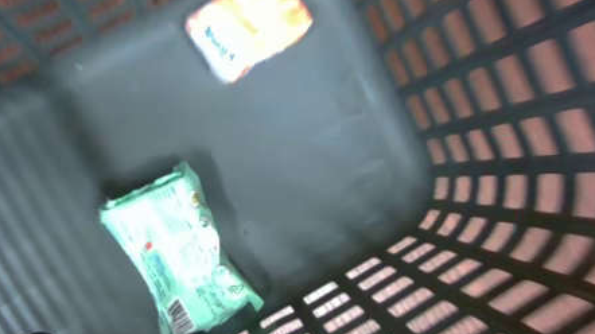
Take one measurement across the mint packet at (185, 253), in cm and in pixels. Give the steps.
Real size ≈ 5.7 cm
Edges: (143, 276), (218, 236)
Size in pixels = sqrt((218 - 143)^2 + (276 - 236)^2) = 85 px
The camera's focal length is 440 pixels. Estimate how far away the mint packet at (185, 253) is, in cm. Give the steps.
Depth = focal length * real size / size in pixels = 440 * 5.7 / 85 = 29.5 cm
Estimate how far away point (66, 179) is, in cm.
31.7
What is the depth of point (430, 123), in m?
0.311
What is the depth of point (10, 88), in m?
0.296
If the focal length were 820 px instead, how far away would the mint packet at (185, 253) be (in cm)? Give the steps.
Depth = focal length * real size / size in pixels = 820 * 5.7 / 85 = 55.0 cm
